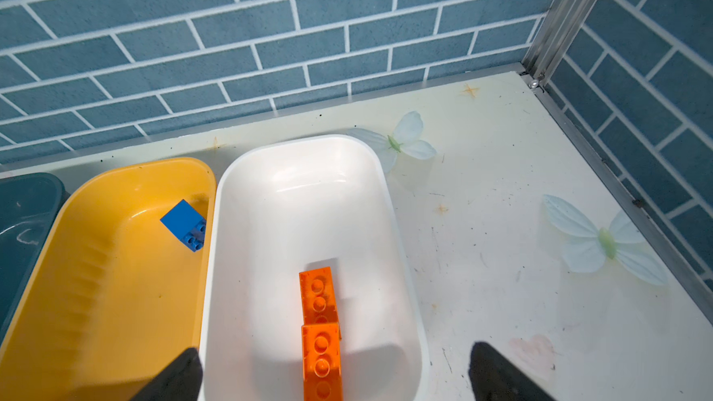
lone blue brick position in the image ... (186, 224)
